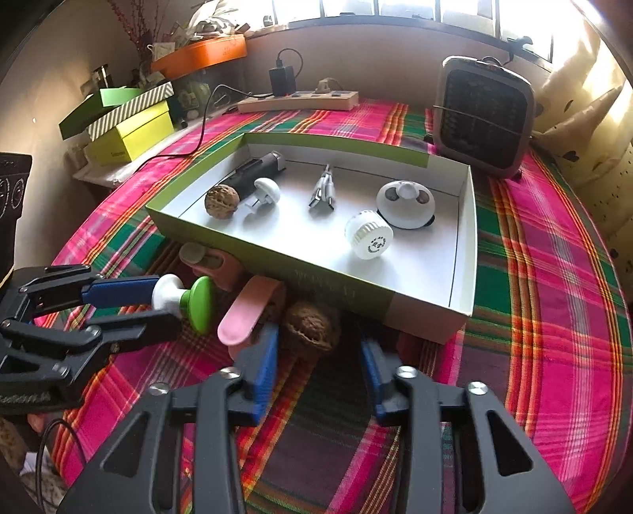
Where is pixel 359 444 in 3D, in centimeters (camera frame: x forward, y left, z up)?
(9.1, -2.1, -8.5)

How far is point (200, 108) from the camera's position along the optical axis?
49.9cm

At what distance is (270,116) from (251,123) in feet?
0.146

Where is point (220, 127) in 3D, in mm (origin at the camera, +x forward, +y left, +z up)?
(392, 182, 266)

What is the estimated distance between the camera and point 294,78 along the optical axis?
40.2 centimetres

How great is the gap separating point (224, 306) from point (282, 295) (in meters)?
0.042

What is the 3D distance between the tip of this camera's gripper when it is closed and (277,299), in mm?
28

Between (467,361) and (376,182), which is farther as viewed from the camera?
(376,182)

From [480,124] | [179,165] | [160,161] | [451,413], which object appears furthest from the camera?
[160,161]

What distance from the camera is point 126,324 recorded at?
0.087 metres

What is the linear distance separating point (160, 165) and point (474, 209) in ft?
1.376

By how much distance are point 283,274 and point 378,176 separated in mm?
144

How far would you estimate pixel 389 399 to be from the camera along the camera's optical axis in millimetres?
70

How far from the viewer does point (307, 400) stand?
4.24 inches

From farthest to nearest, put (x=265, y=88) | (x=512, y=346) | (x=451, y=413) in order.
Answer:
(x=265, y=88) > (x=512, y=346) > (x=451, y=413)

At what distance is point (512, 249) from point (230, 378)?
213 mm

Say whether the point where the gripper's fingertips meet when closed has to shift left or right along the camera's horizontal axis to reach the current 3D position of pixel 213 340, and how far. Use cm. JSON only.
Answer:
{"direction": "left", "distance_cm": 6.1}

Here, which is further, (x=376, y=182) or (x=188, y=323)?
(x=376, y=182)

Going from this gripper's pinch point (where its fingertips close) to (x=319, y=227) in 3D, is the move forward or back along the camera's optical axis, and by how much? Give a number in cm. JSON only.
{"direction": "forward", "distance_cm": 5.0}

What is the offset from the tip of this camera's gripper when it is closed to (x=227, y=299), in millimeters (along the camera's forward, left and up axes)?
(19, 57, 14)

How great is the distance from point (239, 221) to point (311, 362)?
0.128 metres

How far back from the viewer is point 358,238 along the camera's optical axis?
13.9 centimetres

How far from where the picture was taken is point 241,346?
10.8 cm

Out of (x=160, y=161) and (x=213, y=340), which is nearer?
(x=213, y=340)

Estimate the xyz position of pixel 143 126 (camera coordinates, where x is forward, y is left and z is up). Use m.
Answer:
(0.373, 0.379, 0.307)

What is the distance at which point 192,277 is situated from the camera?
164mm

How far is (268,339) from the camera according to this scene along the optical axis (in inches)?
3.99
